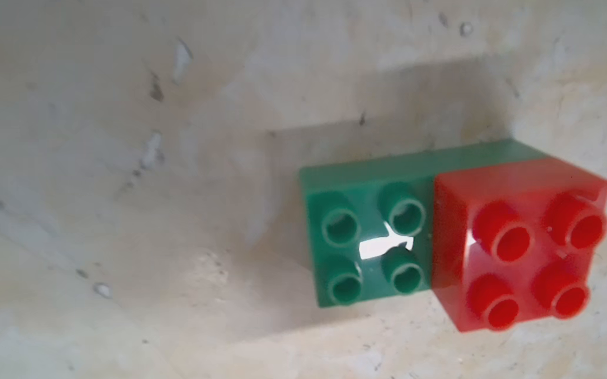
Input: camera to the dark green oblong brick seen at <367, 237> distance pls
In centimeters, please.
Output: 9.7
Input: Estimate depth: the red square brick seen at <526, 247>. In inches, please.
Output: 3.0
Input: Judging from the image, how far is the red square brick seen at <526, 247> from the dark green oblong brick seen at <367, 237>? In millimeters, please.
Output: 35
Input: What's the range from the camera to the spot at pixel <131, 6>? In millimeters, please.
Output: 96
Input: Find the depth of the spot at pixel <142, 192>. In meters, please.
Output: 0.108
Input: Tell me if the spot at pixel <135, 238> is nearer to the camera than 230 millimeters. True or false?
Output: true
